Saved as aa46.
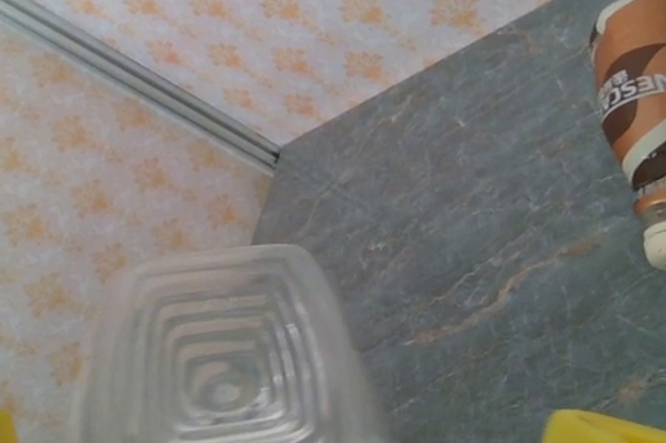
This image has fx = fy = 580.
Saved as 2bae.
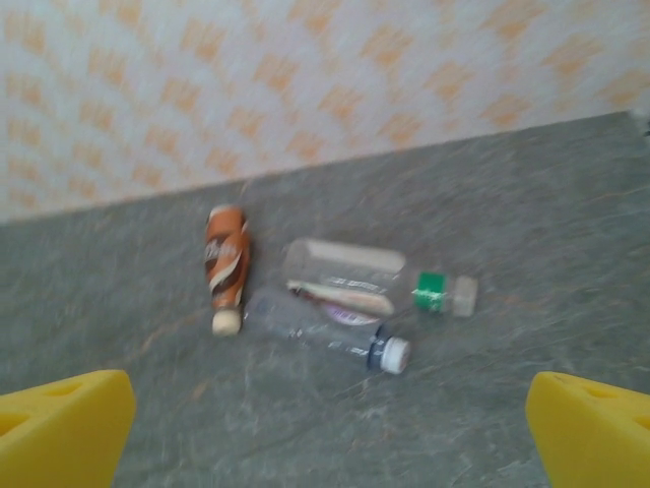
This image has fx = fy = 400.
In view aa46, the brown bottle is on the right.
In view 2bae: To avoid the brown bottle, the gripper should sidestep right.
